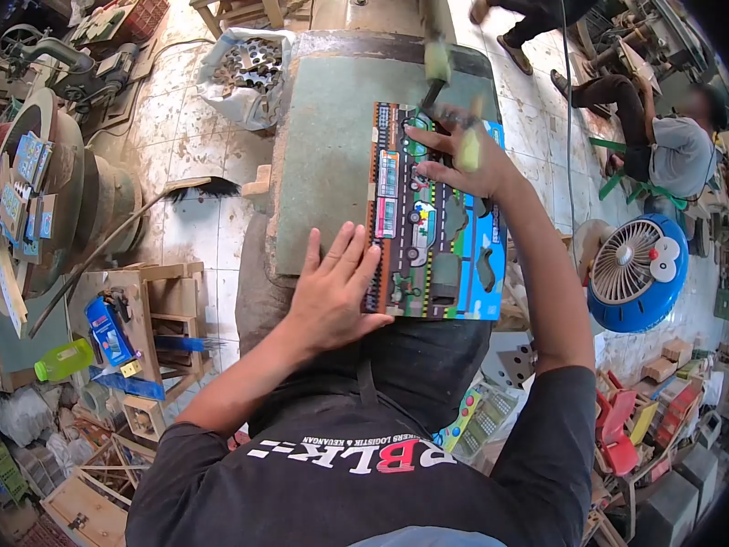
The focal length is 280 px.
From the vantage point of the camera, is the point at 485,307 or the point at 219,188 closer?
the point at 485,307

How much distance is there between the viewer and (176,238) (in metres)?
1.015

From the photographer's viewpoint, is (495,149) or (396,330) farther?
(396,330)

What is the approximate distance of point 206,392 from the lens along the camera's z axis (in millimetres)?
317

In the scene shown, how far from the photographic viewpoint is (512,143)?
1.070 m

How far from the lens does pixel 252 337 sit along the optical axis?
0.468 metres

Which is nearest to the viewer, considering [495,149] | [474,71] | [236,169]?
[495,149]

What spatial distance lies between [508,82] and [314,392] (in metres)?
1.555

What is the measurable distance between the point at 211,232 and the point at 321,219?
856mm

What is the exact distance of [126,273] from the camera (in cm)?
53.8

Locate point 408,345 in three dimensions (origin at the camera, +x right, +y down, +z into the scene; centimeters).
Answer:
(7.5, 12.1, 46.4)

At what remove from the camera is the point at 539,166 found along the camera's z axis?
107.4 cm

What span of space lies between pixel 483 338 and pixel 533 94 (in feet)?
4.503

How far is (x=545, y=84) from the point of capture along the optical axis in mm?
1039

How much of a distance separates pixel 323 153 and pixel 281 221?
11.6cm

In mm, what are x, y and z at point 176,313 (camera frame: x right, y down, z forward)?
(-705, 150, 881)

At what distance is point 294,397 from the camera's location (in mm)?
416

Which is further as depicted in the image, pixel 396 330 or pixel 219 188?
pixel 219 188

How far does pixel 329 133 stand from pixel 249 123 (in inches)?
20.38

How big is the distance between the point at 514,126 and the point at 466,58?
905 mm

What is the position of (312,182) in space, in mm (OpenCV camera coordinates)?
(-72, -130, 380)

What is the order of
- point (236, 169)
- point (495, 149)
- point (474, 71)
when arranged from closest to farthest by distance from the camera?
point (495, 149)
point (474, 71)
point (236, 169)

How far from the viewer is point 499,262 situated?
386mm
